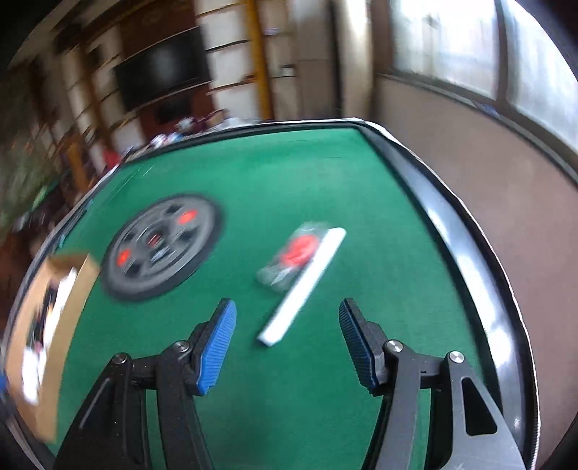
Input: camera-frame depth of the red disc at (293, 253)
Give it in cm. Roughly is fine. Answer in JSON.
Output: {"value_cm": 23}
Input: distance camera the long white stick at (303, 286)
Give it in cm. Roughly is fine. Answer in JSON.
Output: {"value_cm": 20}
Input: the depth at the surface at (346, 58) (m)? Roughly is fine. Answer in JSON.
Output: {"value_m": 1.30}
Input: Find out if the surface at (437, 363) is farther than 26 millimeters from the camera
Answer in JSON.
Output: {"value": true}
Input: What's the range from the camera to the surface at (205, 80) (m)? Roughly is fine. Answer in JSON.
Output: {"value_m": 1.67}
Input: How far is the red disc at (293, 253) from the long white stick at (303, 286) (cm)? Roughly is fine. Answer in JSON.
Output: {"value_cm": 4}
